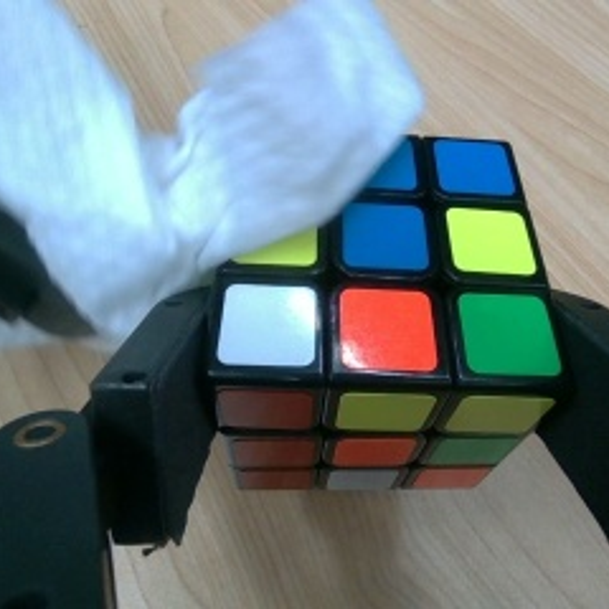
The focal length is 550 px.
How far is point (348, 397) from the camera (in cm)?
7.6
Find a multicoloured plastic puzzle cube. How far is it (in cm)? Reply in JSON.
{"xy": [386, 333], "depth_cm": 7.7}
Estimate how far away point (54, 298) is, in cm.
9.8
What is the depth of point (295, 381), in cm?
7.3
